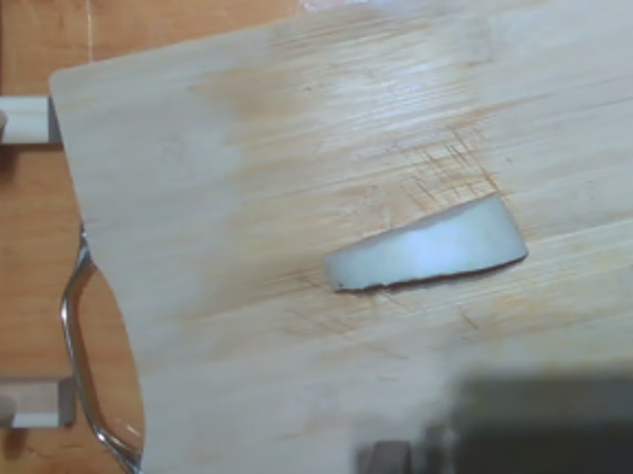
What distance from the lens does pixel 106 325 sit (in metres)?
0.443

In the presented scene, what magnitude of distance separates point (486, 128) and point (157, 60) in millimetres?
137

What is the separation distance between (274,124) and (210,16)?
2.31 inches

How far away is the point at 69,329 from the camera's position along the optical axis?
17.44 inches

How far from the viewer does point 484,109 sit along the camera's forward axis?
401 millimetres

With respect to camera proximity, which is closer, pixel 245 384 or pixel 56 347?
pixel 245 384

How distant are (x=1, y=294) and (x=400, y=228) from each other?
176 millimetres

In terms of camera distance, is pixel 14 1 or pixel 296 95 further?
pixel 14 1

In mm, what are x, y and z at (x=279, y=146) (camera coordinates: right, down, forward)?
(-15, -37, 413)

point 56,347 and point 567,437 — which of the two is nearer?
point 567,437

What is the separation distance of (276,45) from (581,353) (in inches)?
6.99

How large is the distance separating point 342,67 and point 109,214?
0.113 meters

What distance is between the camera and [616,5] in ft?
1.285

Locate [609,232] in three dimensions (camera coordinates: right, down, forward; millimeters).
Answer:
(119, -2, 395)

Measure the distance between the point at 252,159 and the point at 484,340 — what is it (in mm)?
120

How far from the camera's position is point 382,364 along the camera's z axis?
410 millimetres

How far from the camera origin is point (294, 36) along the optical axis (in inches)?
16.24

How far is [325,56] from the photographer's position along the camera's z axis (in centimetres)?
40.9

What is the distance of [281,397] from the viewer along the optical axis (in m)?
0.417

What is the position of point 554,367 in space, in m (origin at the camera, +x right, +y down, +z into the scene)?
(0.097, 0.053, 0.400)

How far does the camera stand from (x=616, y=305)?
0.395 meters
